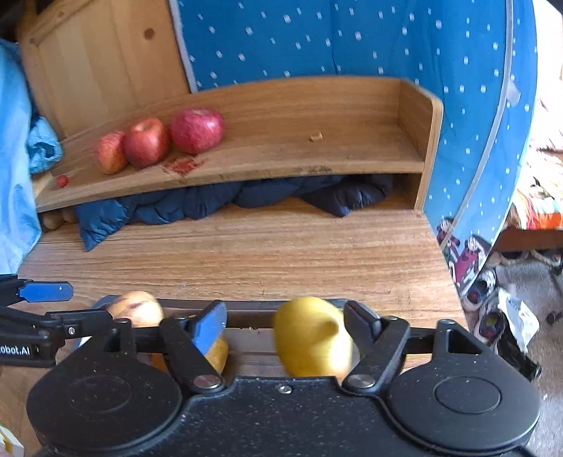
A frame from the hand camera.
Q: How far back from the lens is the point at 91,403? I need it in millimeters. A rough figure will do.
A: 38
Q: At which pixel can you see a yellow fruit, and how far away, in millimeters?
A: 312,336, 142 millimetres
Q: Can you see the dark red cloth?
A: Nope.
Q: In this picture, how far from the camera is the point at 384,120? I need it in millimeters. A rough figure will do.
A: 312
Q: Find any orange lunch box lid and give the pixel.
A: Not in the image.
